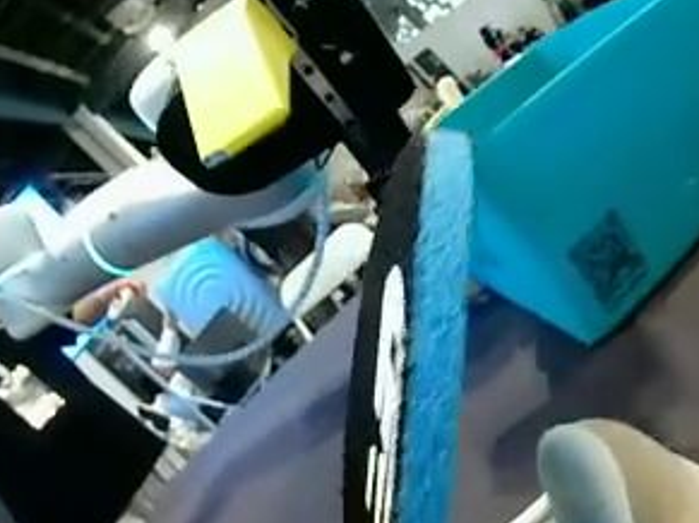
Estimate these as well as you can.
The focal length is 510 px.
sensor-to-spot at (8,233) distance: 47.2cm
the spot at (75,29) camera range: 568.1cm
the spot at (109,507) distance to camera: 81.3cm
the spot at (592,303)/the spot at (39,241) farther from lens: the spot at (39,241)
sensor-to-spot at (162,514) distance: 75.9cm
the spot at (66,166) range from camera: 657.7cm
